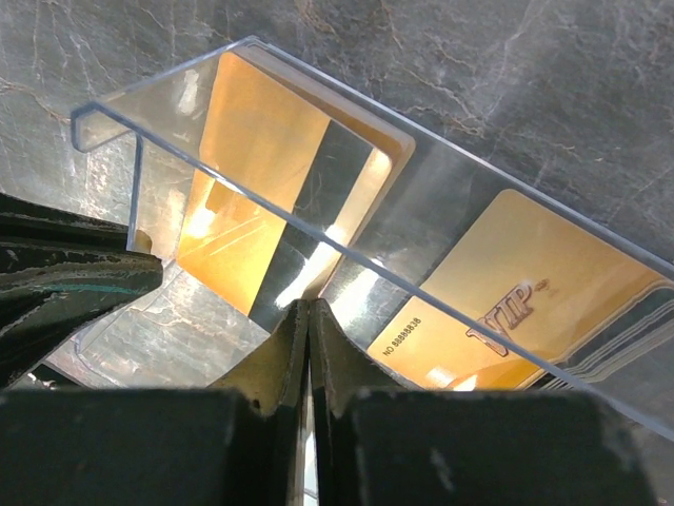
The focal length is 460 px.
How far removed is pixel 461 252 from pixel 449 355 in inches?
1.75

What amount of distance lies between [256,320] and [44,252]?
0.089 meters

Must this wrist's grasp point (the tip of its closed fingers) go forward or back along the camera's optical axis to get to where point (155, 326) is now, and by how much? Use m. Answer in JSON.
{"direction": "forward", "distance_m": 0.078}

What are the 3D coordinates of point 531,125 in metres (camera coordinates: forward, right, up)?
(0.118, 0.049, 0.032)

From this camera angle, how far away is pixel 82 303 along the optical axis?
0.394 feet

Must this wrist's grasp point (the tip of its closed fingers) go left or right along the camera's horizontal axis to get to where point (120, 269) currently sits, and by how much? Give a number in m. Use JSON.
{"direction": "left", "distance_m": 0.050}

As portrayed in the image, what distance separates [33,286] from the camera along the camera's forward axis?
0.098 meters

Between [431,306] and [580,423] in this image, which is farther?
[431,306]

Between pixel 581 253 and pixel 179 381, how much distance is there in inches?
8.35

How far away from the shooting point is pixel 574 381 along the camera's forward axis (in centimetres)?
14.3

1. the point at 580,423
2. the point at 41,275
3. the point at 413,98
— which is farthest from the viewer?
the point at 413,98

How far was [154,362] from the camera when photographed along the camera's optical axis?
0.249 meters

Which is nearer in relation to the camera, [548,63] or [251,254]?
[548,63]

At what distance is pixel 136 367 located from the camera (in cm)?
25.9

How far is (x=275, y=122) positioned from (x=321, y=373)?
0.238ft

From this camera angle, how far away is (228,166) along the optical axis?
0.418 feet

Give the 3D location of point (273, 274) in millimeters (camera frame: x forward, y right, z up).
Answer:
(159, -22, -8)

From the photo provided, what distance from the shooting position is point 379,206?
0.446 feet

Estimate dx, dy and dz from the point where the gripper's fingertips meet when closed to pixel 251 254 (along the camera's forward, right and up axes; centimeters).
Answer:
(0.7, -2.0, 1.7)

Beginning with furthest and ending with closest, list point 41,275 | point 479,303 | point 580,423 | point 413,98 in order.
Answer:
point 479,303
point 413,98
point 41,275
point 580,423

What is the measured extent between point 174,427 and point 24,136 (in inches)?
7.73

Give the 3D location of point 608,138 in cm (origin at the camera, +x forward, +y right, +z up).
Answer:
(11.4, 6.6, 2.8)

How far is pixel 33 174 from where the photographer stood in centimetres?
18.9

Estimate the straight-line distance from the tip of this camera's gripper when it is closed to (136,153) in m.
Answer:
0.082

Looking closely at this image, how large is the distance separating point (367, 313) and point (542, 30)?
0.333 feet

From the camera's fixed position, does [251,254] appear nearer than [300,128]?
No

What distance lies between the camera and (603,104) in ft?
0.361
